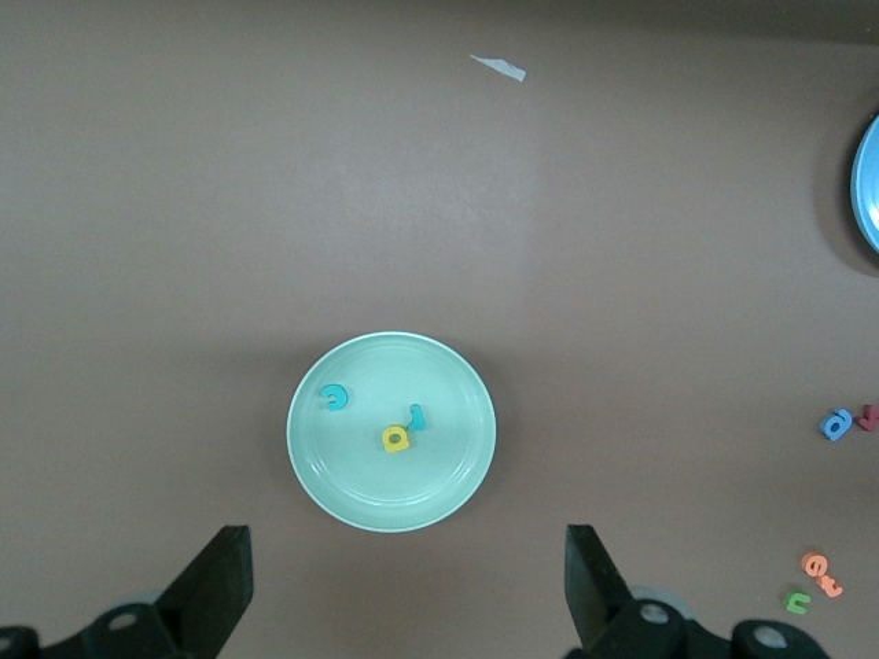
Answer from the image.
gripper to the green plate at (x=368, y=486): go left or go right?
Left
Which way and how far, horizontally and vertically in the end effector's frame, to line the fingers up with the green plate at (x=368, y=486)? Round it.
7 centimetres left, 12 centimetres down
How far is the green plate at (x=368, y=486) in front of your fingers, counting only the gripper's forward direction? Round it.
Approx. 36 centimetres
